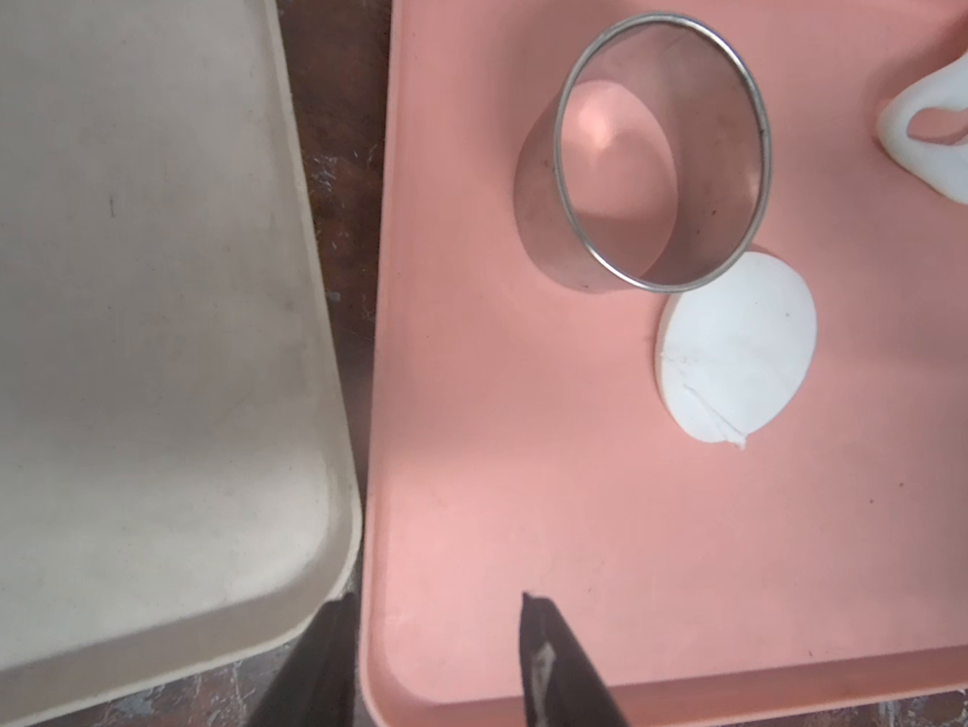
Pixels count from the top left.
[INFO] the pink tray at pixel (903, 552) lateral side relative to the gripper: Right.
[INFO] lateral correction for the beige tray at pixel (52, 489): Left.
[INFO] fingertips to the pink tray at pixel (903, 552) along approach axis: 8.8cm.
[INFO] the beige tray at pixel (52, 489) offset from fingertips along pointing direction: 4.3cm.
